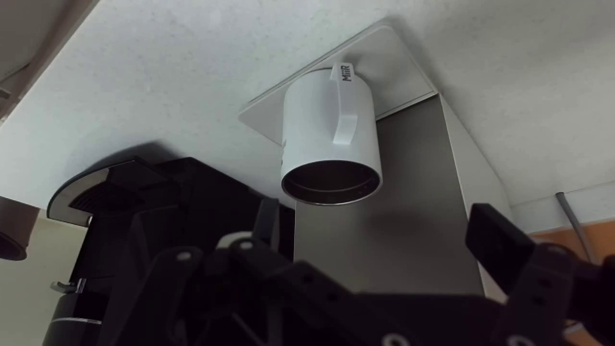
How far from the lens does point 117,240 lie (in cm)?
50.0

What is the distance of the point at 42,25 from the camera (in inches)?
29.30

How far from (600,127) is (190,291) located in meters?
0.494

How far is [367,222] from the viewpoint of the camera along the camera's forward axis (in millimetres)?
332

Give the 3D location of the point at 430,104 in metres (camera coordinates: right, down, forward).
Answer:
(0.116, -0.068, 0.339)

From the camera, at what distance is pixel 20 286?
92.9 centimetres

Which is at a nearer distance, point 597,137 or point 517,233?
point 517,233

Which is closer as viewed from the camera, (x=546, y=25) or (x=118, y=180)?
(x=546, y=25)

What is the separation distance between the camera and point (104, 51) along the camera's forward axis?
1.070 ft

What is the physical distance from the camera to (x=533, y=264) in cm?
10.1

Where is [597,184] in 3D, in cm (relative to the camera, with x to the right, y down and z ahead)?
(42.6, 1.5, 52.2)

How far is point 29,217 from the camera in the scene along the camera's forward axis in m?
0.710

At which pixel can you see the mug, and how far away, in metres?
[312, 120], 0.278 metres

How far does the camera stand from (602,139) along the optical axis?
42.8 cm

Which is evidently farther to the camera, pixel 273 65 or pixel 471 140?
pixel 471 140

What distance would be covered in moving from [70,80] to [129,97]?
55mm

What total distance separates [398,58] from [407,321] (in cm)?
26.1

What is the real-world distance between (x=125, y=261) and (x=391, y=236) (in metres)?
0.317
